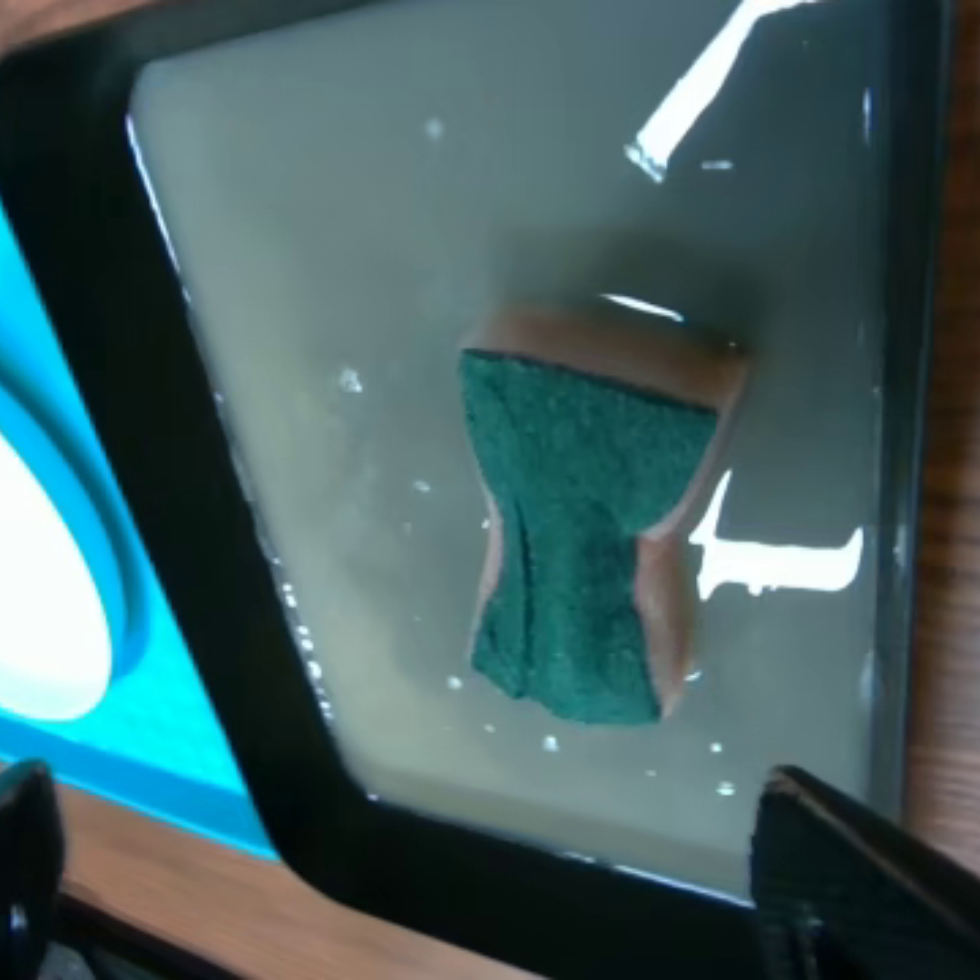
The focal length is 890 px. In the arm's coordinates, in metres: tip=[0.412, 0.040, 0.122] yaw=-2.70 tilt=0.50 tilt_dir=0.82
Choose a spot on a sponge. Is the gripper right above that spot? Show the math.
Sponge: at (602, 396)
Going straight down, the gripper lands at: (642, 403)
Offset right in the picture ≈ -0.008 m
Offset up in the picture ≈ 0.000 m
Picture right, in the arm's axes = (cos(yaw), sin(yaw)) = (cos(-2.70), sin(-2.70)) = (-0.904, -0.427)
Picture up, in the arm's axes = (-sin(yaw), cos(yaw)) = (0.427, -0.904)
Move = offset right × picture right + offset up × picture up = -0.008 × (-0.904, -0.427) + 0.000 × (0.427, -0.904) = (0.007, 0.003) m
Goal = tip + move = (0.412, 0.040) + (0.007, 0.003) = (0.419, 0.043) m
Length of the move = √(0.007² + 0.003²) = 0.008 m
Lined up (within 0.02 m)? 0.008 < 0.02, so yes
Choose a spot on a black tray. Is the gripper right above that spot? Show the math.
Black tray: at (553, 913)
Going straight down, the gripper lands at: (642, 403)
Offset right in the picture ≈ 0.000 m
Offset up in the picture ≈ -0.189 m
Picture right, in the arm's axes = (cos(yaw), sin(yaw)) = (cos(-2.70), sin(-2.70)) = (-0.904, -0.427)
Picture up, in the arm's axes = (-sin(yaw), cos(yaw)) = (0.427, -0.904)
Move = offset right × picture right + offset up × picture up = 0.000 × (-0.904, -0.427) + (-0.189) × (0.427, -0.904) = (-0.081, 0.171) m
Goal = tip + move = (0.412, 0.040) + (-0.081, 0.171) = (0.331, 0.211) m
Length of the move = √((-0.081)² + 0.171²) = 0.189 m
Lined up (within 0.02 m)? 0.189 ≥ 0.02, so no
